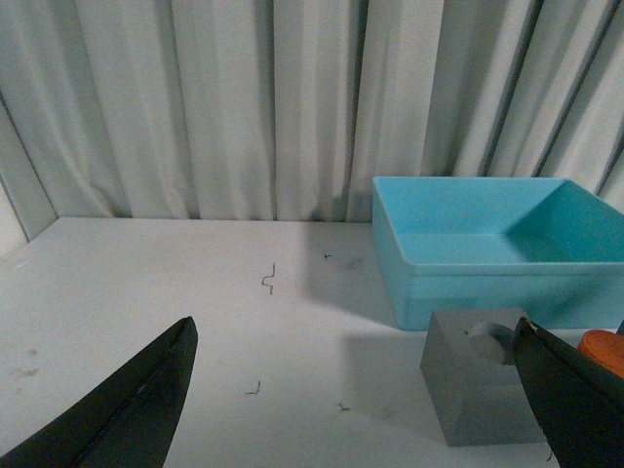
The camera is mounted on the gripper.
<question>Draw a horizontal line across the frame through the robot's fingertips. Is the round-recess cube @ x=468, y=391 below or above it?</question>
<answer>In the frame, the round-recess cube @ x=468, y=391 is below the robot's fingertips.</answer>
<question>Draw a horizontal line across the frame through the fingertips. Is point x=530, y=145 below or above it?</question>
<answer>In the frame, point x=530, y=145 is above the fingertips.</answer>
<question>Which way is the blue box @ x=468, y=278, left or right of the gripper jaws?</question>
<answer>Going by the photo, right.</answer>
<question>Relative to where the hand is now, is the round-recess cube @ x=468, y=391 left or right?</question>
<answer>Right for the round-recess cube @ x=468, y=391.</answer>
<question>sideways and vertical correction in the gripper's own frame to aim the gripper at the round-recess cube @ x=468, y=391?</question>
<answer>Move the gripper 11.3 centimeters right and 18.2 centimeters down.</answer>
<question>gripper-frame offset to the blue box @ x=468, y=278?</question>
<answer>The TCP reaches the blue box @ x=468, y=278 after a tool-frame translation of 15.8 centimeters right, 17.2 centimeters down and 25.8 centimeters forward.</answer>
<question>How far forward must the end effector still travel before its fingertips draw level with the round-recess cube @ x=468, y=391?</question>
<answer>Approximately 12.3 centimeters.</answer>
